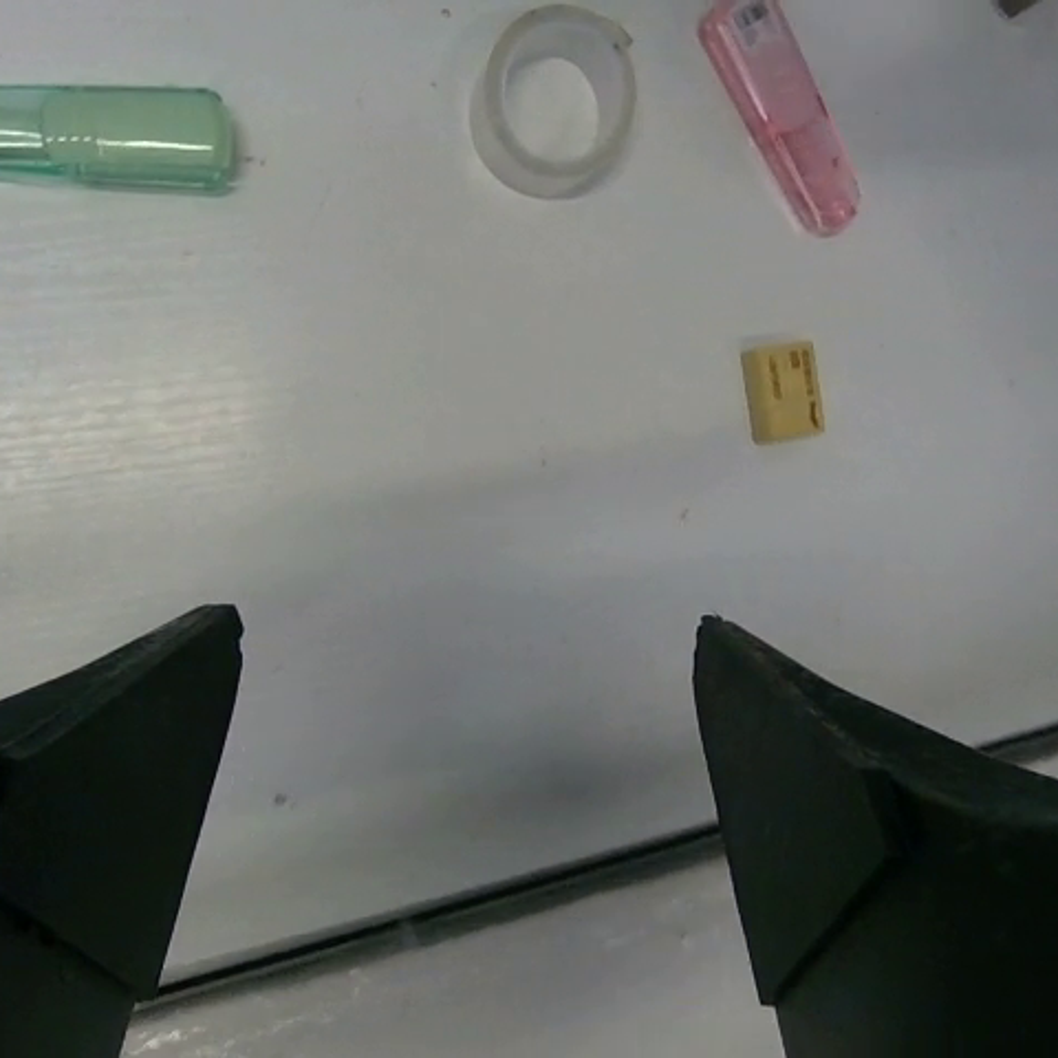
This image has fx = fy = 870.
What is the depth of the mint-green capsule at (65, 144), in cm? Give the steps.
Physical size ≈ 2.6 cm
Opposite edges: (64, 182), (69, 87)
Apparent size = √((69 - 64)² + (182 - 87)²) = 95 px
Depth = focal length · physical size / apparent size = 870 · 2.6 / 95 = 23.8 cm
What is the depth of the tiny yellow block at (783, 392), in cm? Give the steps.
Physical size ≈ 3.1 cm
Opposite edges: (777, 347), (790, 438)
Apparent size = √((790 - 777)² + (438 - 347)²) = 92 px
Depth = focal length · physical size / apparent size = 870 · 3.1 / 92 = 29.3 cm
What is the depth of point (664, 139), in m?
0.288
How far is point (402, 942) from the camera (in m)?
0.280
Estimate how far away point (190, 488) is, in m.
0.257
